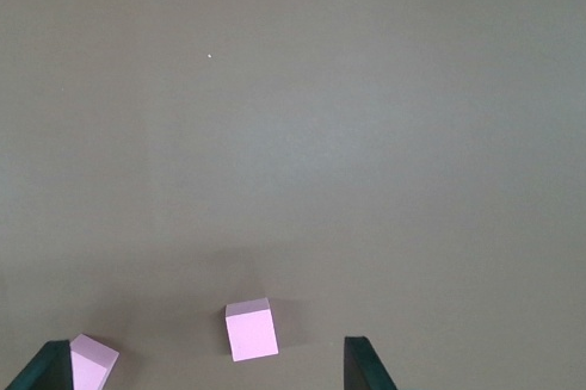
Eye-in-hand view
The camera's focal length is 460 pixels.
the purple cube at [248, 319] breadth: 2.3 inches
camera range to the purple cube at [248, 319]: 23.9 inches
